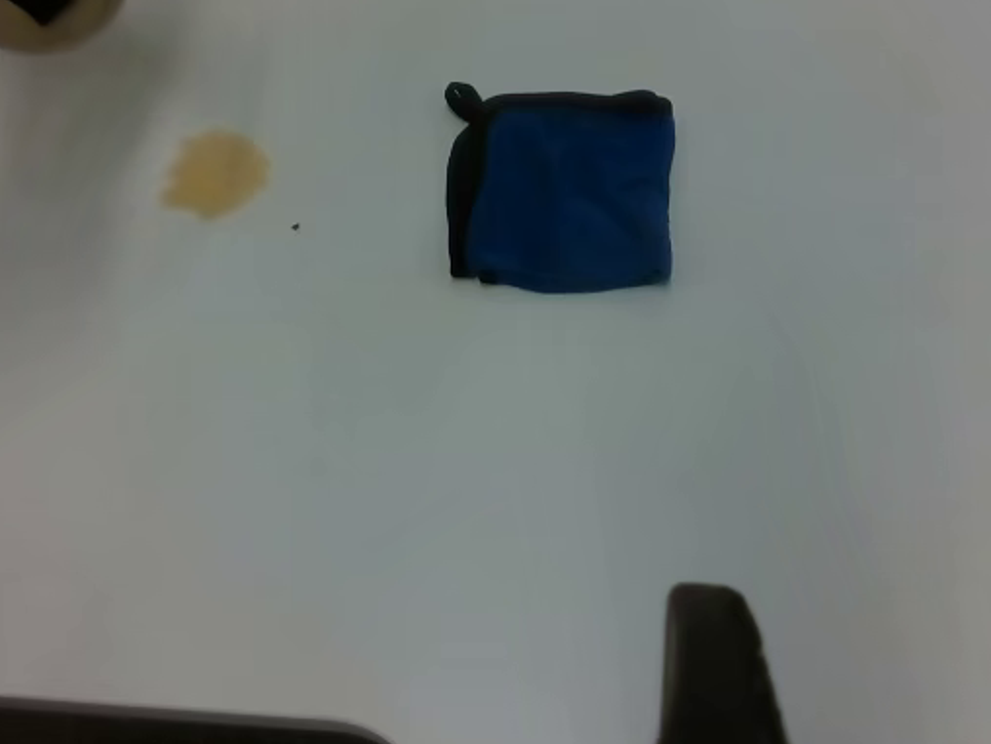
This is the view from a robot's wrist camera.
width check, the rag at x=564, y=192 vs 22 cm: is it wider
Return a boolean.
false

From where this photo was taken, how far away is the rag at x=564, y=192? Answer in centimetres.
57.7 cm

